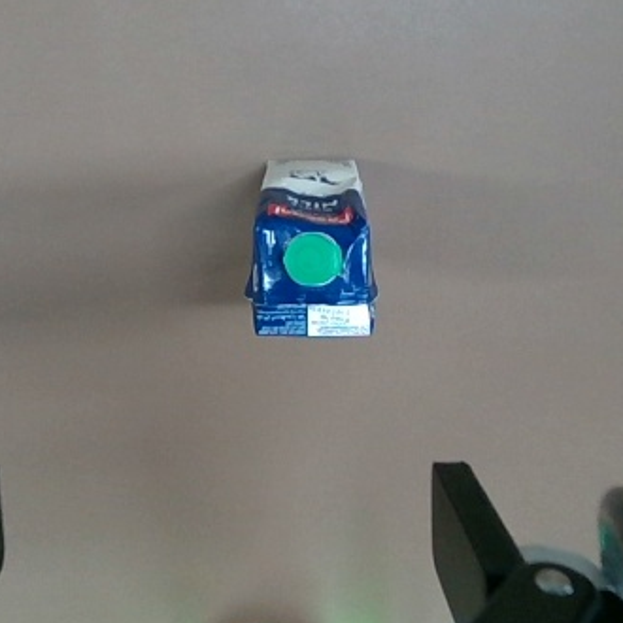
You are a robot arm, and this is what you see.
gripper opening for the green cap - 35 mm.
